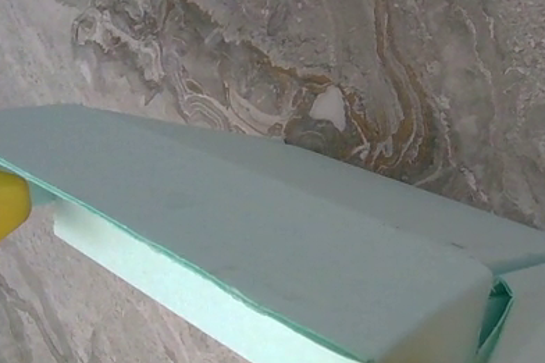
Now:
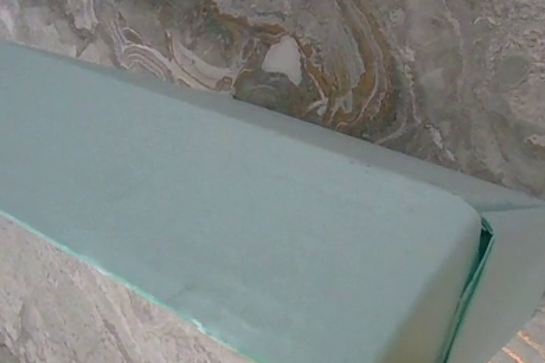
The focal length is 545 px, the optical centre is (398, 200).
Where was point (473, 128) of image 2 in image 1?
[505, 171]
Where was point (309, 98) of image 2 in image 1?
[352, 143]
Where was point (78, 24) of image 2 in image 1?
[147, 76]
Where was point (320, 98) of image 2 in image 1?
[362, 143]
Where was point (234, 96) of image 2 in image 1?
[285, 141]
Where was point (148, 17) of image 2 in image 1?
[208, 69]
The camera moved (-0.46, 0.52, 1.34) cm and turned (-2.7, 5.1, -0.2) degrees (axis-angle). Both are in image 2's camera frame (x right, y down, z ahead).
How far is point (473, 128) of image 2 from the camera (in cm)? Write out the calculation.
In image 1: (505, 171)
Lens distortion: small
With the camera's turn undone = (505, 171) rotated by (2.7, -5.1, 0.2) degrees = (456, 146)
Parallax in y = 146 − 128 = 18 px
Pixels from centre = 146 − 200 = -54 px
Depth = (focal length × move down − pixels from centre × move ahead) ÷ parallax = (545 × 0.52 − (-54) × 1.34) ÷ 18 = (283.4 − (-72.36)) ÷ 18 = 355.76 ÷ 18 = 19.8 cm
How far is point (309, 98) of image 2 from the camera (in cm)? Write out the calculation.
In image 1: (352, 143)
Lens distortion: small
With the camera's turn undone = (352, 143) rotated by (2.7, -5.1, 0.2) degrees = (302, 116)
Parallax in y = 116 − 98 = 18 px
Pixels from centre = 116 − 200 = -84 px
Depth = (focal length × move down − pixels from centre × move ahead) ÷ parallax = (545 × 0.52 − (-84) × 1.34) ÷ 18 = (283.4 − (-112.56)) ÷ 18 = 395.96 ÷ 18 = 22.0 cm
